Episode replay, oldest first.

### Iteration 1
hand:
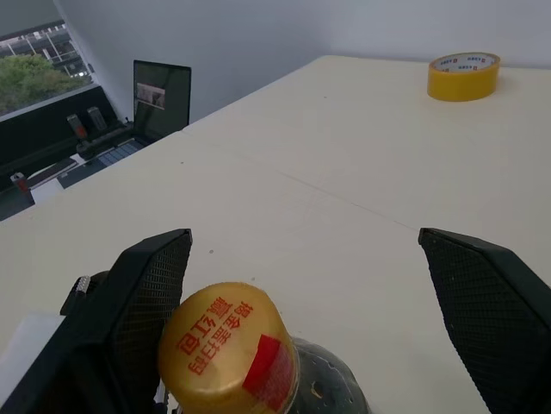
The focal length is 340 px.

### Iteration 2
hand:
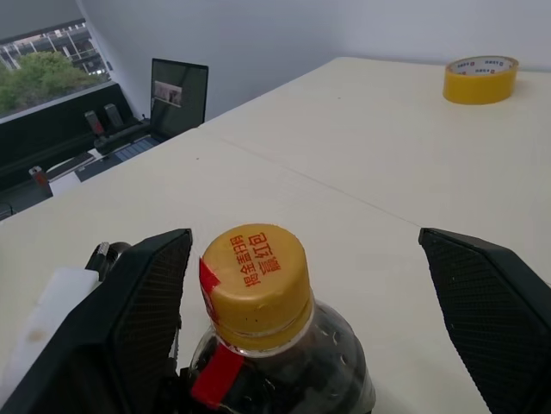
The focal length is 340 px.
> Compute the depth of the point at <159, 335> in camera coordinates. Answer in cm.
about 7.4 cm
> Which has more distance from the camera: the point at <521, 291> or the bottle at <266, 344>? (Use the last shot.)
the bottle at <266, 344>
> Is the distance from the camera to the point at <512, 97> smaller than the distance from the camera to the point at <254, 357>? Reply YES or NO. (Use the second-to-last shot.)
NO
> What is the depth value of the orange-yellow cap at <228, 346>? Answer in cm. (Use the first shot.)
about 7.3 cm
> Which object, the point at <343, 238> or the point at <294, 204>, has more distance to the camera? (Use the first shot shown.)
the point at <294, 204>
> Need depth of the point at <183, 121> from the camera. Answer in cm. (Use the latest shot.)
about 91.4 cm
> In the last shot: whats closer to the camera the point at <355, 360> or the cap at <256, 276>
the cap at <256, 276>
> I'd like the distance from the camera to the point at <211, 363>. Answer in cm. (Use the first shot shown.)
about 7.0 cm
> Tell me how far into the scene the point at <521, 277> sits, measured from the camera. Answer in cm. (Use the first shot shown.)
about 6.7 cm
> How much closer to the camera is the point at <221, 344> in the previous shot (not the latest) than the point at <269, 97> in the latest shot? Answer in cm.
63.1 cm
